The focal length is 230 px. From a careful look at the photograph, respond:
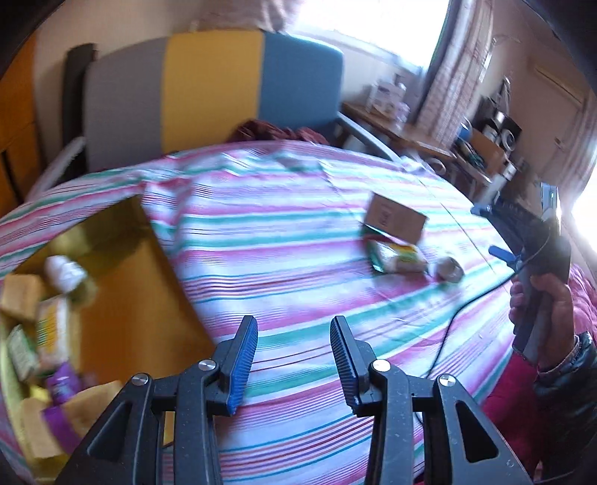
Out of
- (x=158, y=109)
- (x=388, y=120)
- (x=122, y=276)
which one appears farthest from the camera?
(x=388, y=120)

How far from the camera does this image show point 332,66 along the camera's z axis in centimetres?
71.1

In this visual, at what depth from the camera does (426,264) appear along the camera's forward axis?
31.2cm

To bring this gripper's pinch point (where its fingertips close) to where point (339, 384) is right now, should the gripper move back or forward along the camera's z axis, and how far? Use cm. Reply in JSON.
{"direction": "forward", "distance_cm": 6.6}

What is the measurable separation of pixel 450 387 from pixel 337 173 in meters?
0.47

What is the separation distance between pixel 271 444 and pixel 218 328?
121mm

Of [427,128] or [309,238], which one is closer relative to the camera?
[309,238]

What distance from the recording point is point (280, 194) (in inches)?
14.73

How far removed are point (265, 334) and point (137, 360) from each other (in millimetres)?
136

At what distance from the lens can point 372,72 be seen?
977 millimetres

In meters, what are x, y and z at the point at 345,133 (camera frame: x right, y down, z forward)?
(0.307, -0.745, 1.181)

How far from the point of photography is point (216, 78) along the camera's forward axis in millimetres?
619

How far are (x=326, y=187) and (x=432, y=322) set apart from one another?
29.9cm

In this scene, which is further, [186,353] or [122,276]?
[122,276]

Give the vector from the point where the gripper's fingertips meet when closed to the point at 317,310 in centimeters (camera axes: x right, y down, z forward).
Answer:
(2.7, 2.1, 11.9)

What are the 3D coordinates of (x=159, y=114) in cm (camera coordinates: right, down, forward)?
(-50.7, -55.1, 62.8)

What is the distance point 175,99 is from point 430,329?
39.26 inches

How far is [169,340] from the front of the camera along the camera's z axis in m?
0.19

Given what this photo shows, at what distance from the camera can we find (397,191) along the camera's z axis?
480mm

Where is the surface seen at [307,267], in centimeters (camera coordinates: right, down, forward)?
(1.7, 0.9, 28.7)

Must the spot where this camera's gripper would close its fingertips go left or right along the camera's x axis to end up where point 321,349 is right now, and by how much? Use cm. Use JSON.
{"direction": "right", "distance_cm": 2.8}

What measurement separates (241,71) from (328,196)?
2.256ft

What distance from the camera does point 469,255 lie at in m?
0.39

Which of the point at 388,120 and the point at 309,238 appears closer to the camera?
the point at 309,238

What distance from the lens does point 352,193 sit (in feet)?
1.39

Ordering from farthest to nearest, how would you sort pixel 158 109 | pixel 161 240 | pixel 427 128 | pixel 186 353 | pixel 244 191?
pixel 427 128 → pixel 158 109 → pixel 244 191 → pixel 161 240 → pixel 186 353

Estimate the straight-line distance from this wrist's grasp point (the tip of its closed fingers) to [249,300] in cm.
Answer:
11.9
